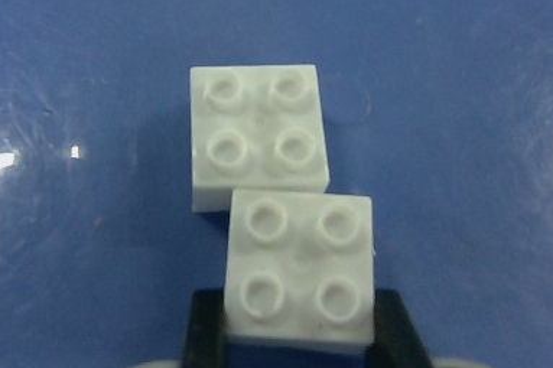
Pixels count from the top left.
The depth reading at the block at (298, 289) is 0.14 m.
